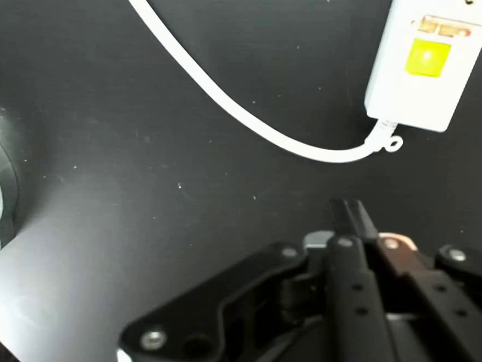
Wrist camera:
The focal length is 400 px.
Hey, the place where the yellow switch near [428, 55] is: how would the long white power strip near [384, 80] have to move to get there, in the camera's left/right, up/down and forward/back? right 2.1 centimetres, then up 1.1 centimetres, then back 1.2 centimetres
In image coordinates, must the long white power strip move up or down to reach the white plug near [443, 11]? up
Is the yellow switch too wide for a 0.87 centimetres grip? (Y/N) Y
